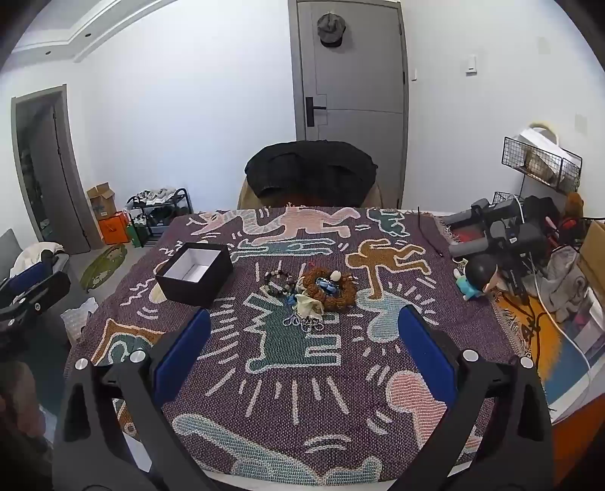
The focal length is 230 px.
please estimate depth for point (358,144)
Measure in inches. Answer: 66.2 inches
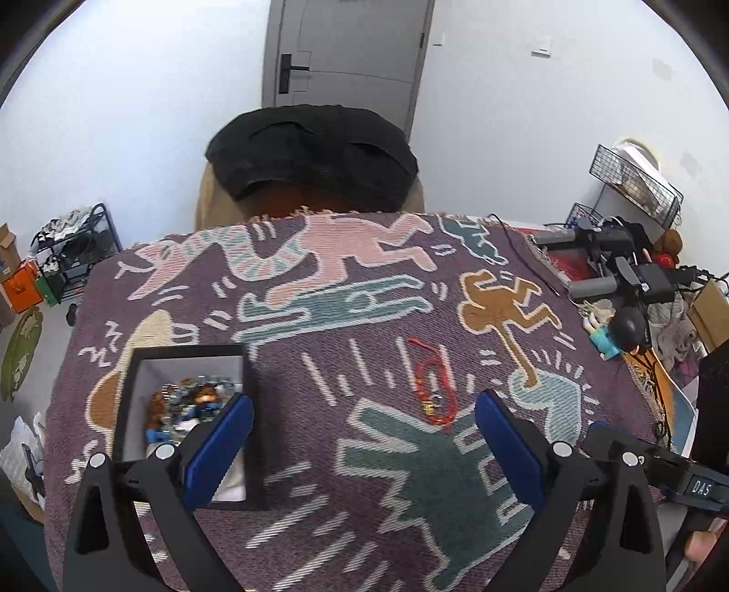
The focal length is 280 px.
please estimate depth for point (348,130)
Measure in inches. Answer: 20.6 inches
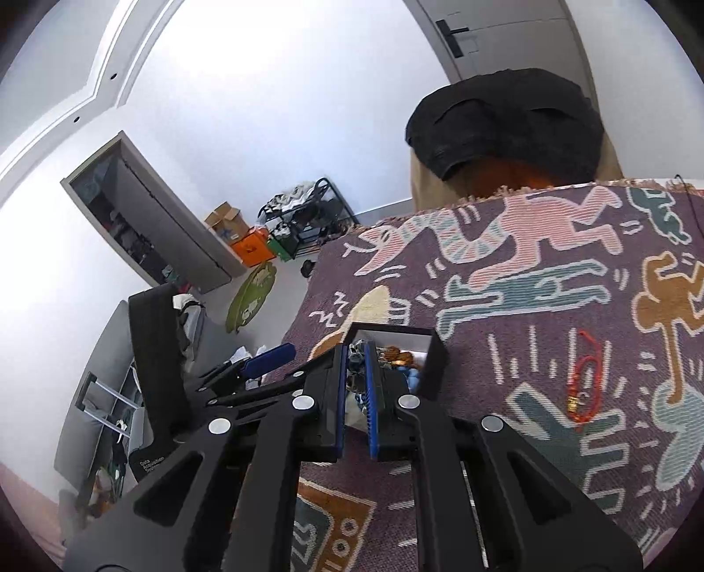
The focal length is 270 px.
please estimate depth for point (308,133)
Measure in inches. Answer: 63.0 inches
